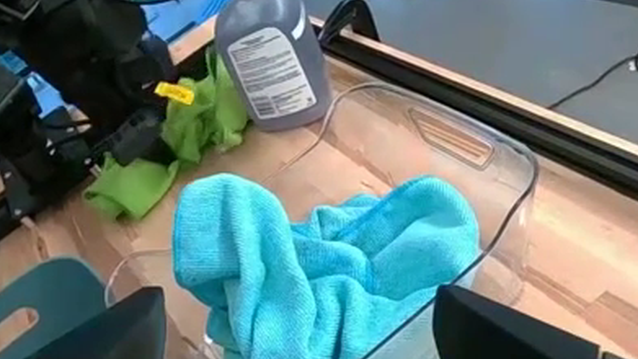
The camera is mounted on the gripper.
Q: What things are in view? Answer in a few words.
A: Turquoise towel, clear plastic bin, bottle, green cloth, teal object, cables, black equipment, wooden tabletop
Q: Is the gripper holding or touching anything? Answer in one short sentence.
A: The gripper's jaws are open and don't appear to be holding anything.
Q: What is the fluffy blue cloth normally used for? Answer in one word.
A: Cleaning
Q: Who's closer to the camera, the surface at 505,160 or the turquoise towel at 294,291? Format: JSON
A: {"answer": "turquoise towel at 294,291"}
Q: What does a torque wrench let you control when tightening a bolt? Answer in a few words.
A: How tightly it is turned
